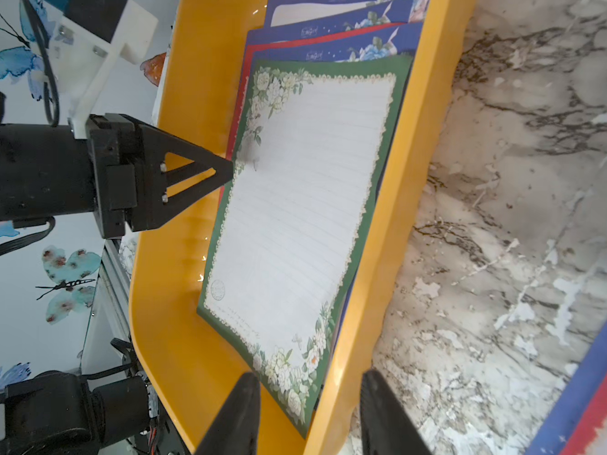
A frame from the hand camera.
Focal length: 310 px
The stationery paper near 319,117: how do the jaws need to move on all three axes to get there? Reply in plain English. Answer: Approximately 12 millimeters to the right, 46 millimeters up and 183 millimeters forward.
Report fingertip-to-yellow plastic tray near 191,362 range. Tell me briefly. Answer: Looks like 226 millimeters.
